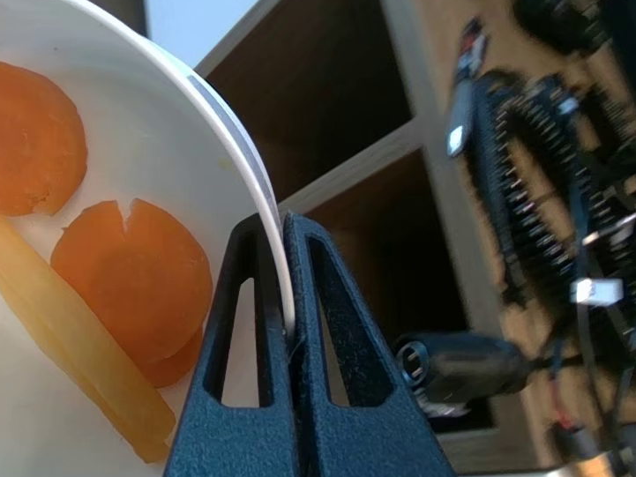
Q1. Which one's further back, the point at (x=426, y=376) or the point at (x=397, y=157)?
A1. the point at (x=397, y=157)

Q2. Could you tell me how far apart the point at (x=309, y=169) and the point at (x=397, y=157) really are?
A2. 32 cm

Q3. How far off is the point at (x=462, y=169) from the point at (x=47, y=10)?
A3. 25 cm

